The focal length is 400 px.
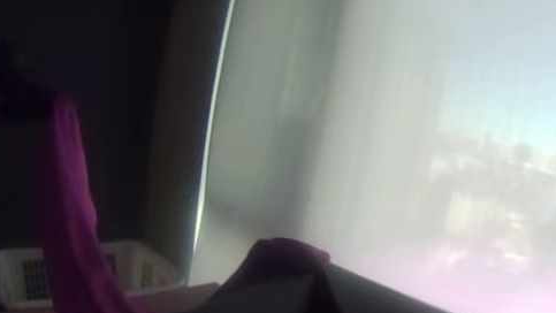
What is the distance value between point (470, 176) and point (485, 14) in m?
0.347

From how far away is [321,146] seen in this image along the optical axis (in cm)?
103.9

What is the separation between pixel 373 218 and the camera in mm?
903

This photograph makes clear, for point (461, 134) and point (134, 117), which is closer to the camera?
point (461, 134)

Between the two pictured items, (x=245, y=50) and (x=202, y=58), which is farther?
(x=202, y=58)

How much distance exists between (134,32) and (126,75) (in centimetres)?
19.5

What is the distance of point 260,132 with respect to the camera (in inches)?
48.43

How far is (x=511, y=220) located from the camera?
65.5 cm

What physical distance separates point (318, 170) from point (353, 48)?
1.092 ft

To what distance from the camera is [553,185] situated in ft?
1.957

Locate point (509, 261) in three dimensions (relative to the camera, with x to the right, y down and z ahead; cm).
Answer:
(44.2, 20.3, 64.9)

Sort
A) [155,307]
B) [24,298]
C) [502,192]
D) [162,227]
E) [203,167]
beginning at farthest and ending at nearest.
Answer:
[162,227], [203,167], [24,298], [155,307], [502,192]

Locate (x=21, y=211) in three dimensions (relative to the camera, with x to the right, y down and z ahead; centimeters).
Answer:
(-112.5, 22.2, 144.6)

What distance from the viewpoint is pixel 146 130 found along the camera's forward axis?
1.798 metres

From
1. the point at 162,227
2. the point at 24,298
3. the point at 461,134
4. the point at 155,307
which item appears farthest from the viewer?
the point at 162,227

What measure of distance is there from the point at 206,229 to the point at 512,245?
1.080 meters

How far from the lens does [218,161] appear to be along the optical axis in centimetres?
140.7

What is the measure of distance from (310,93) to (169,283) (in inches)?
27.41

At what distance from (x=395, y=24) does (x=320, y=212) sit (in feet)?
1.691

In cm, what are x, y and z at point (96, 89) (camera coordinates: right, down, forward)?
(-80.4, -29.7, 159.6)

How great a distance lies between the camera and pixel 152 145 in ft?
6.036

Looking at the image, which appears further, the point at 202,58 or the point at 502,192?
the point at 202,58

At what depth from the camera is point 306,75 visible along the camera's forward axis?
1096 millimetres
